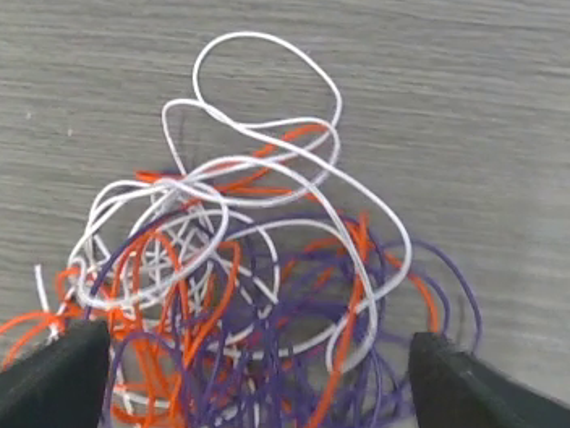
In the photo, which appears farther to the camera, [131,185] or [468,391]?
[131,185]

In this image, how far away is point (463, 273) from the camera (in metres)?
0.256

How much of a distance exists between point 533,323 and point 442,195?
0.205 ft

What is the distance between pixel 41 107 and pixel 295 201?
119mm

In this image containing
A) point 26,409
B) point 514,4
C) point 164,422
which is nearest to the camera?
point 26,409

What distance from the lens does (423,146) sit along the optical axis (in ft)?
0.874

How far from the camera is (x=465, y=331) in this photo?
252 mm

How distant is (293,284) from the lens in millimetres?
259

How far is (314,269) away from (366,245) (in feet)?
0.076

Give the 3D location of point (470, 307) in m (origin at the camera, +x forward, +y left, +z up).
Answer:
(0.254, -0.074, -0.038)

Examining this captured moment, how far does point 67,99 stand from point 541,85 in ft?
0.660

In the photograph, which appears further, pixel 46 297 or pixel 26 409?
pixel 46 297

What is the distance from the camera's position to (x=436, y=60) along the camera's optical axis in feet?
0.895

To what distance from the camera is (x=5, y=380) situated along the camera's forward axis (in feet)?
0.336

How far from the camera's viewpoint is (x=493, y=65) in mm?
271

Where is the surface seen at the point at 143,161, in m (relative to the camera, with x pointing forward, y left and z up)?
(0.272, 0.061, 0.022)

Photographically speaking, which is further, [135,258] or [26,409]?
[135,258]

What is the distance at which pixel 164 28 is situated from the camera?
0.924ft

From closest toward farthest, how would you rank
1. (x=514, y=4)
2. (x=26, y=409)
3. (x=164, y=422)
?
1. (x=26, y=409)
2. (x=164, y=422)
3. (x=514, y=4)

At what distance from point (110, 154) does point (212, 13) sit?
0.248 ft

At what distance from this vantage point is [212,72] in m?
0.277

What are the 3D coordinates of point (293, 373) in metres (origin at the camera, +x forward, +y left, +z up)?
(0.252, -0.004, -0.064)

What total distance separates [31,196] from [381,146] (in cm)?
15.1
